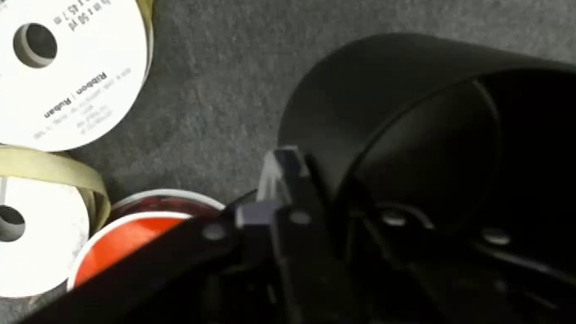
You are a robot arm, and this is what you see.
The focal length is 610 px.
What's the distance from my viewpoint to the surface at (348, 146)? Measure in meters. ~0.155 m
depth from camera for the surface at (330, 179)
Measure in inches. ~6.1 in
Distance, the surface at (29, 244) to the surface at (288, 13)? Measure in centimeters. ~17.1 cm
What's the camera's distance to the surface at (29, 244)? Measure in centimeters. ~29.7 cm
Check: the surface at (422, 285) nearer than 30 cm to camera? yes
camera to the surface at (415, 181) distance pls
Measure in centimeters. ~23.9 cm
